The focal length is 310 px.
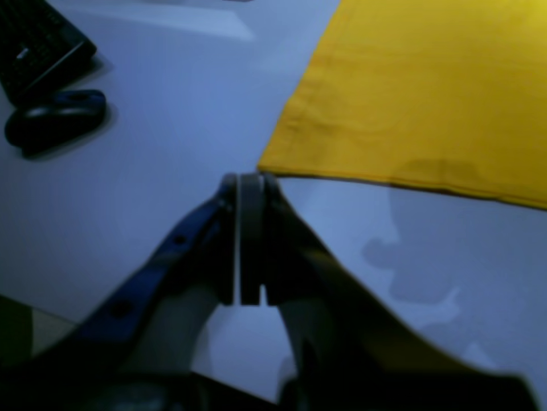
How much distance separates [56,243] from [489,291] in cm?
31.2

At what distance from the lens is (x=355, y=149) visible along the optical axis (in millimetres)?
256

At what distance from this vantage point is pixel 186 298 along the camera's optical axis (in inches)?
2.99

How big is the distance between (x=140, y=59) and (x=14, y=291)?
32.2cm

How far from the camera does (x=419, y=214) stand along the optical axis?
0.216 m

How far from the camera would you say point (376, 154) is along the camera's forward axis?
25.0cm

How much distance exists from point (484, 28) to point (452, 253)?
0.839 feet

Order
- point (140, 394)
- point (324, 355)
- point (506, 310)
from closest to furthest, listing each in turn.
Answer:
point (140, 394) < point (324, 355) < point (506, 310)

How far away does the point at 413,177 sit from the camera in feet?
0.768

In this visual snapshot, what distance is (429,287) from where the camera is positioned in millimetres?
188

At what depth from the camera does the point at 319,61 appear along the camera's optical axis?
33.2 cm

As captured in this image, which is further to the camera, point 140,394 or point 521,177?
point 521,177

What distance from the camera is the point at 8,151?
1.098 feet

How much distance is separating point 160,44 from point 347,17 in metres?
0.249

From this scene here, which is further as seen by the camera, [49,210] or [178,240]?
[49,210]

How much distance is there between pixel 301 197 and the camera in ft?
0.781

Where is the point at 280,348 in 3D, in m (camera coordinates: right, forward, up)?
(0.003, 0.181, -0.083)

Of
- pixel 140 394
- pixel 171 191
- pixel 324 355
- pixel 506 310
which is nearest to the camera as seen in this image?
pixel 140 394

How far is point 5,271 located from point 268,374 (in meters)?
0.234

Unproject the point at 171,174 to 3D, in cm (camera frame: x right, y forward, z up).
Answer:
(-9.3, 27.2, 2.8)

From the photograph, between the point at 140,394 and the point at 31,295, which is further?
the point at 31,295

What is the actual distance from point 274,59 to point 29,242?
30.7 centimetres

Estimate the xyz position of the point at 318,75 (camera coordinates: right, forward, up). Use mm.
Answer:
(44, 318, 131)
